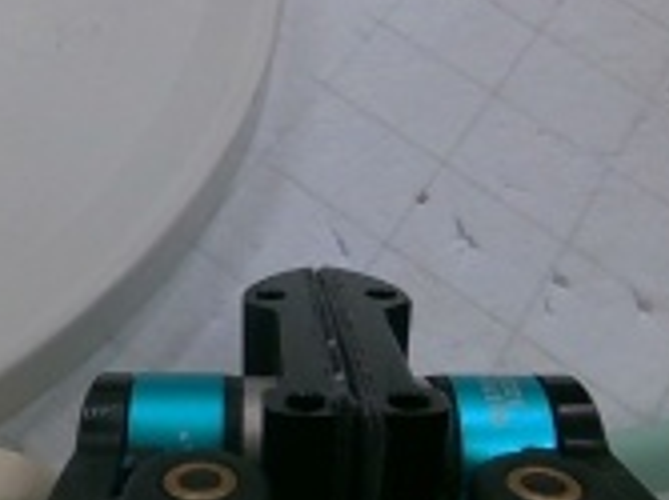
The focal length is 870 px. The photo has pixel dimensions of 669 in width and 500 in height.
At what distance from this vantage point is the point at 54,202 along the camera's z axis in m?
0.115

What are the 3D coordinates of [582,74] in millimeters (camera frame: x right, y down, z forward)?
(44, -32, 167)

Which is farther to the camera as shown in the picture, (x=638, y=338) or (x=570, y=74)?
(x=570, y=74)

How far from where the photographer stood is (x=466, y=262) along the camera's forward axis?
140 mm

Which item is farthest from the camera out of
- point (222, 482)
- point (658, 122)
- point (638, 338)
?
point (658, 122)

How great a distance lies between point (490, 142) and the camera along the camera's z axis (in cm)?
15.3

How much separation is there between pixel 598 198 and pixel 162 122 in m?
0.075

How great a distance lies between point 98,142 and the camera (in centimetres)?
12.1

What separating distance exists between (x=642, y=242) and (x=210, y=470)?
0.105 meters

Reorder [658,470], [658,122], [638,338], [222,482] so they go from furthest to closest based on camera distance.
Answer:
[658,122]
[638,338]
[658,470]
[222,482]

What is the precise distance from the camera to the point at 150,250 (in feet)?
0.379

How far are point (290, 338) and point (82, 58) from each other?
6.7 cm

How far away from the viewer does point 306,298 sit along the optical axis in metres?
0.092

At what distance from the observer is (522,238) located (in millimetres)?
145

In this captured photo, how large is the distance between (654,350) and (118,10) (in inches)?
3.88

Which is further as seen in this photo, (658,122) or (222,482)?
(658,122)

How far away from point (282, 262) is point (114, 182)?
2.8cm

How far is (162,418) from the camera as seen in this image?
7.3cm

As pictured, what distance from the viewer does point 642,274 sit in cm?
14.7

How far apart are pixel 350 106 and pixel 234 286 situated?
0.041 metres

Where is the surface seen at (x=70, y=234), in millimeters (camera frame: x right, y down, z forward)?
(-35, -2, 113)

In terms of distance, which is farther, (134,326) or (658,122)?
(658,122)

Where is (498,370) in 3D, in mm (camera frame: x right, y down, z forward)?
(24, 18, 132)
